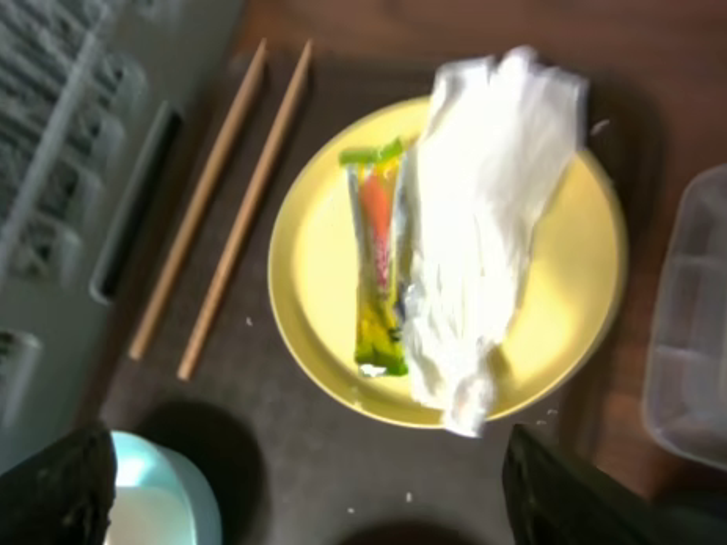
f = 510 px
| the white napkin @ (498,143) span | 19.0 centimetres |
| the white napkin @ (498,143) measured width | 6.3 centimetres |
